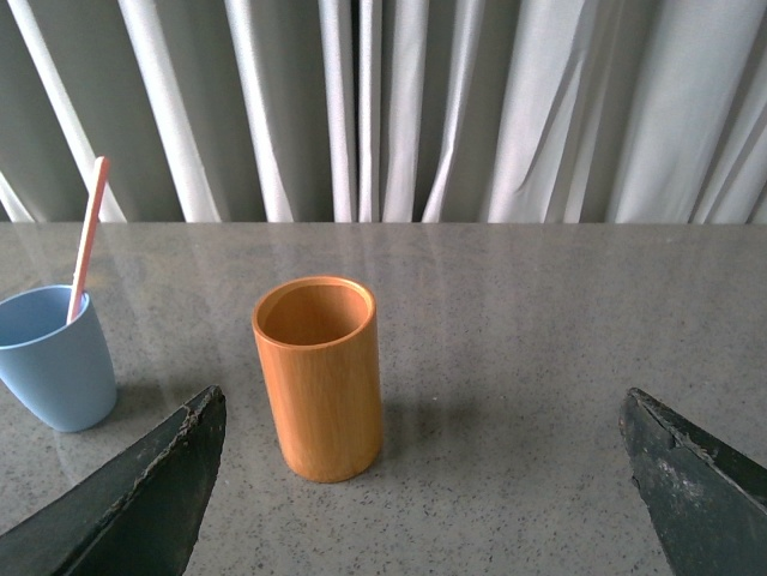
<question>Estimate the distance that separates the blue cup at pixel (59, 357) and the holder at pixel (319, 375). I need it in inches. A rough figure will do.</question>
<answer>8 in</answer>
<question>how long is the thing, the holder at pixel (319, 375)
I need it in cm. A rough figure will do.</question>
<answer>15 cm</answer>
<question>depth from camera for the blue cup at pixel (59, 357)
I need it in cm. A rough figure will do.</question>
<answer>34 cm</answer>
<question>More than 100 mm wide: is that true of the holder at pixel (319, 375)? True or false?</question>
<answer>false</answer>
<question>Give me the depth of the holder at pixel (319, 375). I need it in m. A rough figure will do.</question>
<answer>0.29 m</answer>
